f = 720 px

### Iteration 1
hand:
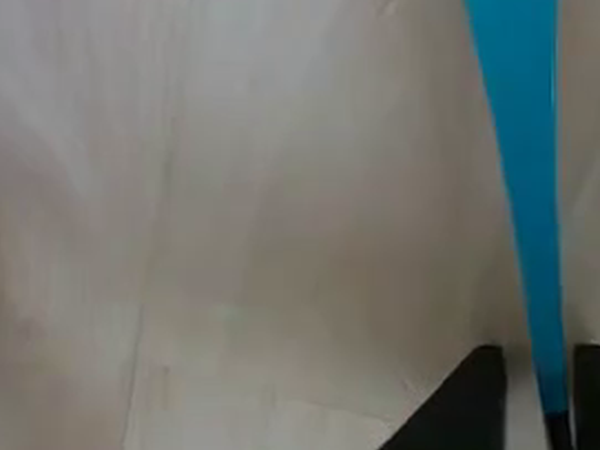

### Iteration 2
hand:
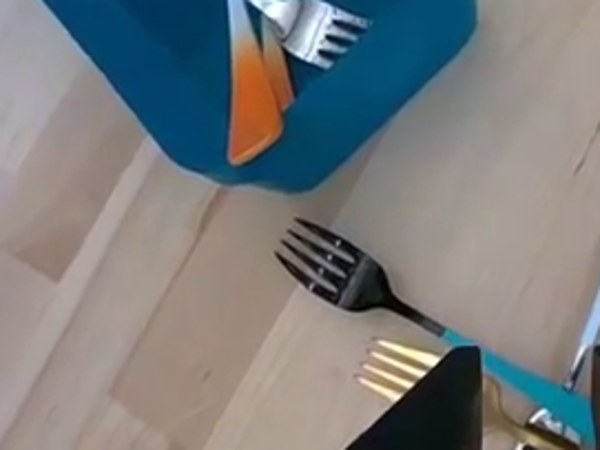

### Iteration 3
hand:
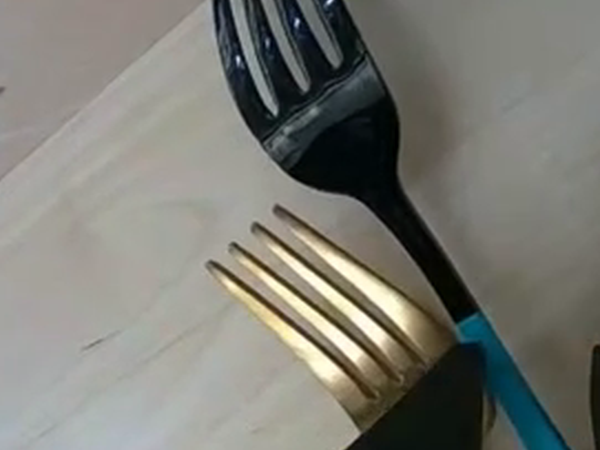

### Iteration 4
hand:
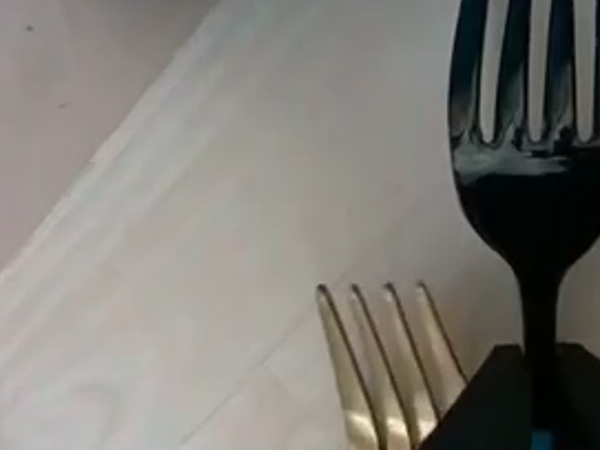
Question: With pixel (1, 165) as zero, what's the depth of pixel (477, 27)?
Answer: -40mm

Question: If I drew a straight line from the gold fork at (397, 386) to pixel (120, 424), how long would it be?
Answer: 53mm

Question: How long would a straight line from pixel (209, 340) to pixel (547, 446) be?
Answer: 63mm

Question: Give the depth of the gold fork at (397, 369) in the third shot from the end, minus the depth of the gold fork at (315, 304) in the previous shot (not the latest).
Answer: 140mm

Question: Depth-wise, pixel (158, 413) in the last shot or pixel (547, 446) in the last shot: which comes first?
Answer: pixel (547, 446) in the last shot

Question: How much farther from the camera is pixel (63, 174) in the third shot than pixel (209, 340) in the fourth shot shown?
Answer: 21mm

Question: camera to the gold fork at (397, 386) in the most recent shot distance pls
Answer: 116mm

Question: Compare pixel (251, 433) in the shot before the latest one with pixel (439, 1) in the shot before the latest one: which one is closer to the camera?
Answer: pixel (439, 1) in the shot before the latest one

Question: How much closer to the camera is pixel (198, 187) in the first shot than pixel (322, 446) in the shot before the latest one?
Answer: 23mm

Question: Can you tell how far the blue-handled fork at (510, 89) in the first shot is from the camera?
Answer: 92mm

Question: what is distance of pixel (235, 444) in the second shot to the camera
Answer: 282mm

